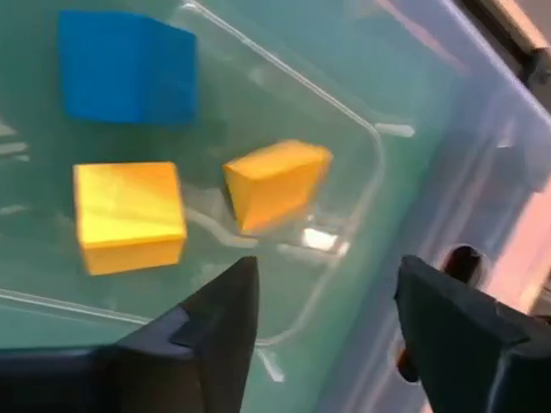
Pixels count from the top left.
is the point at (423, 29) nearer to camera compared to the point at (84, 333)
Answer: No.
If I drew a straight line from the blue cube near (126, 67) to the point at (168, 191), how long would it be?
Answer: 4.1 centimetres.
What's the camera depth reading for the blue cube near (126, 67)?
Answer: 10.8 centimetres.
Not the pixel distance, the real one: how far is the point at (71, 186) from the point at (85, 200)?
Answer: 2.0 centimetres.
